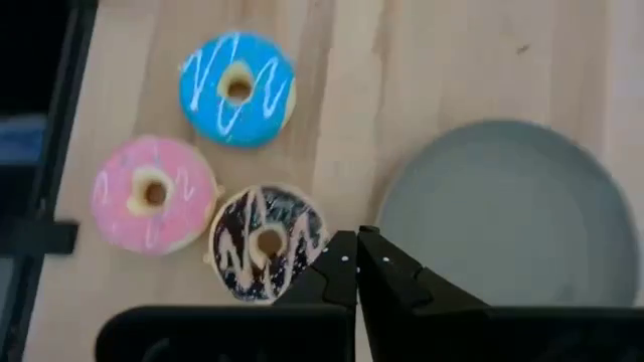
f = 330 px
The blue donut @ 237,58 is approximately 8.0 cm in width.
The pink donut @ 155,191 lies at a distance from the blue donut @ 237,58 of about 11.2 cm.
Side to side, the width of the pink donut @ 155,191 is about 7.9 cm.
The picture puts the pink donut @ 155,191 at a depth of 23.3 cm.
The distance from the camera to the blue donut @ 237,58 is 22.8 cm.
